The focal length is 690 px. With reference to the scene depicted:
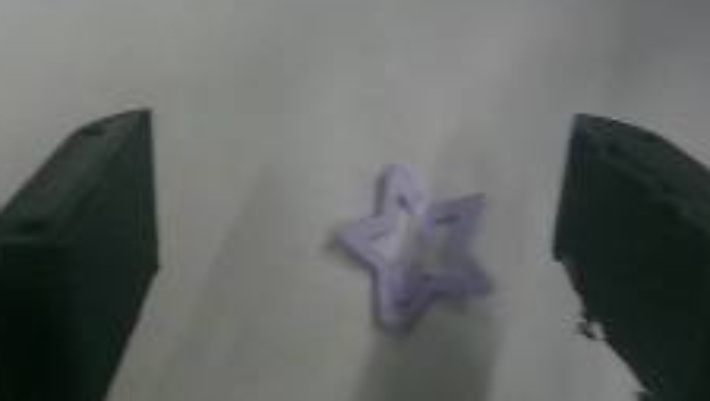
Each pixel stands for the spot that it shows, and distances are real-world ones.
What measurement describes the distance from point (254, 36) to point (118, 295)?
0.078 m

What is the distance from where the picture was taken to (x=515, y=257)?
133 mm

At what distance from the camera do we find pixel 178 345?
119 millimetres

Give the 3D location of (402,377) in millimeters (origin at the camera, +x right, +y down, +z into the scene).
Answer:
(8, 30, 122)

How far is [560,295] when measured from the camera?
0.132 meters

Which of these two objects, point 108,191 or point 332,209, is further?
point 332,209

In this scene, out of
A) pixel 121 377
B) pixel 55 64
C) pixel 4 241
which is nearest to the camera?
pixel 4 241

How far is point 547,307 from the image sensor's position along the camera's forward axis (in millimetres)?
131

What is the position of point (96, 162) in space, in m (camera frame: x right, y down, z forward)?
(-0.031, -0.005, 0.080)

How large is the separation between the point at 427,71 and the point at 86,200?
9.1cm

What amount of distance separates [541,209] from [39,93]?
10.3 centimetres

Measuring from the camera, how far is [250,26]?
14.5 cm

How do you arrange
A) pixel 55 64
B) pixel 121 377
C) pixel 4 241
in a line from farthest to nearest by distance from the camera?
pixel 55 64 → pixel 121 377 → pixel 4 241

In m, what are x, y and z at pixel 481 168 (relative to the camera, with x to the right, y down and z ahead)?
(0.025, -0.007, 0.139)

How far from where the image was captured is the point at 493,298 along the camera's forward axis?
0.130m

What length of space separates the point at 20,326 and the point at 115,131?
30 mm

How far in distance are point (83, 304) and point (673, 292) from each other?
6.4cm

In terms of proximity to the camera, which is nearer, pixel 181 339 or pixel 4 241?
pixel 4 241

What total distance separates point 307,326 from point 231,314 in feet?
0.044

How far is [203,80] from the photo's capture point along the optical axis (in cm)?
13.9

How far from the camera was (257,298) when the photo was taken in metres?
0.124

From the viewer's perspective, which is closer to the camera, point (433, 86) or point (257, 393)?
point (257, 393)

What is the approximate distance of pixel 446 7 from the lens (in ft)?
0.504
